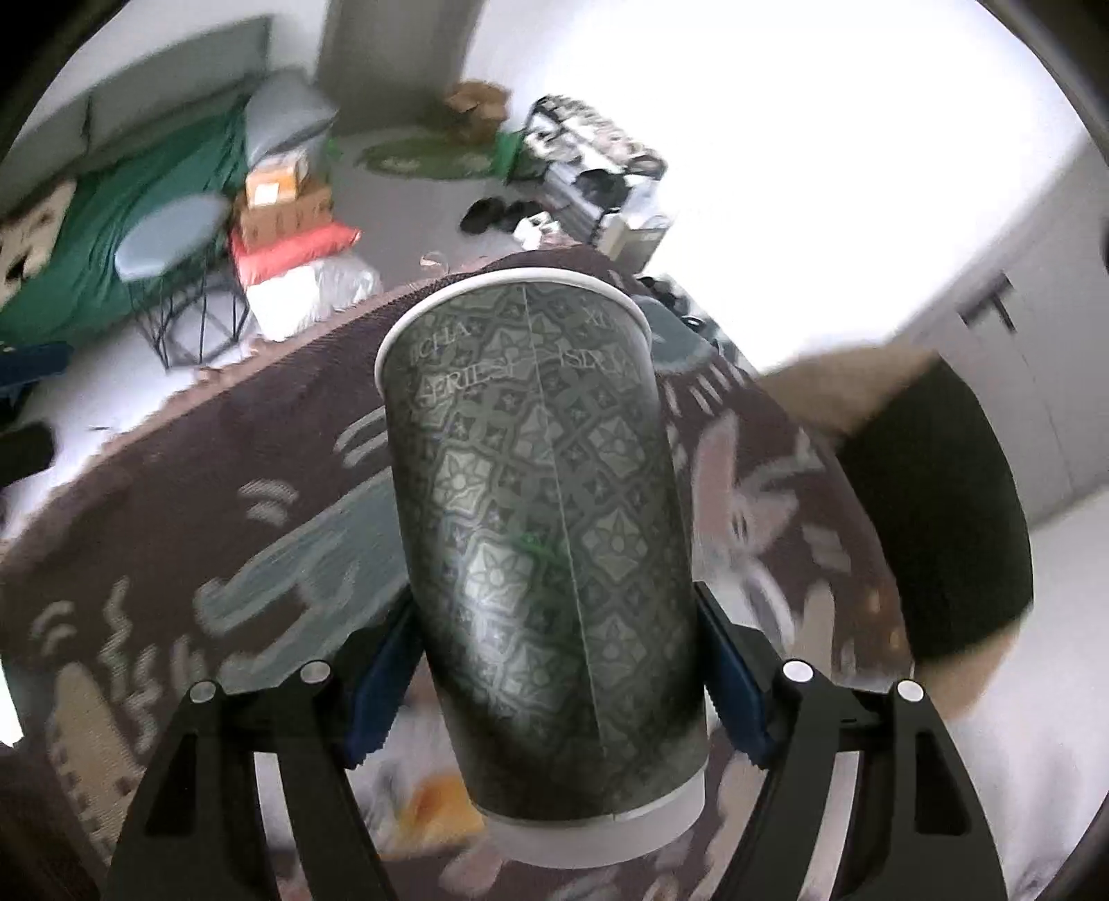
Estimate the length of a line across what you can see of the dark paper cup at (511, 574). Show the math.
Actual size ≈ 6.2 cm
Edges: (413, 591), (685, 545)
Size in pixels = √((685 − 413)² + (591 − 545)²) = 276 px
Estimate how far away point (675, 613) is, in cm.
8.3
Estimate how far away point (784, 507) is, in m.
0.30
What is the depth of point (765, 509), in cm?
30.5
